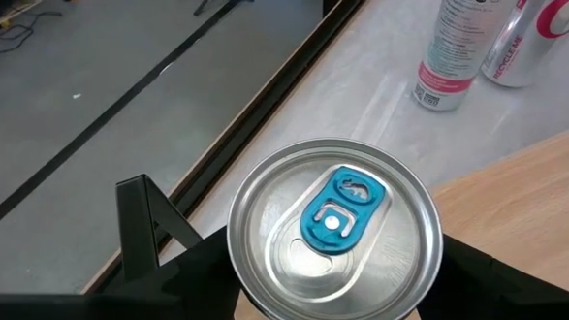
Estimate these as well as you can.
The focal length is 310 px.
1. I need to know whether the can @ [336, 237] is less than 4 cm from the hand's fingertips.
yes
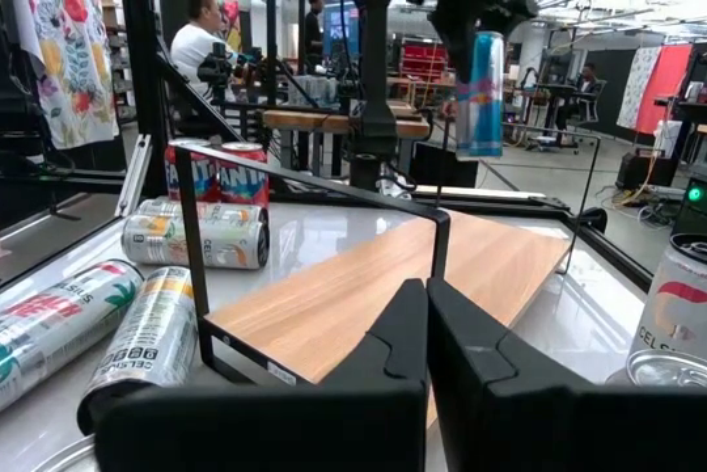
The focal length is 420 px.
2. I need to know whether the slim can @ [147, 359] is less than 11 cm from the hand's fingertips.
no
